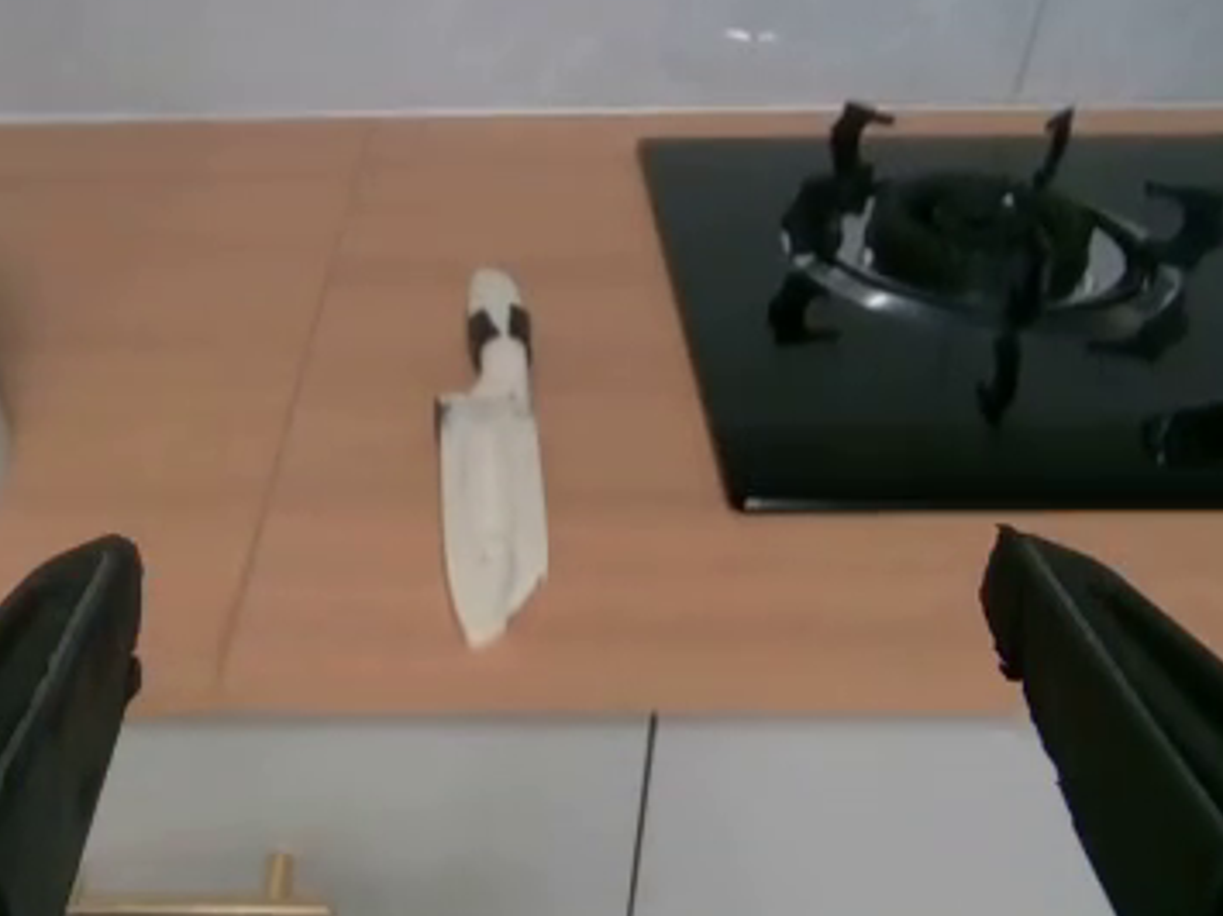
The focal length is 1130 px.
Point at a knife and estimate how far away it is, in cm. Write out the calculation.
Position in the image: (487, 421)
Opposite edges: (441, 460), (537, 453)
Size in pixels = sqrt((537 - 441)^2 + (460 - 453)^2) = 96 px
Real size ≈ 4.1 cm
Distance from the camera = focal length * real size / size in pixels = 1130 * 4.1 / 96 = 48.3 cm
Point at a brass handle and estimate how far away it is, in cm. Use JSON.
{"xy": [253, 907], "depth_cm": 49.2}
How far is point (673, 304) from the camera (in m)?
0.586
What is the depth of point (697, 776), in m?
0.433
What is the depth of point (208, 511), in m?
0.470
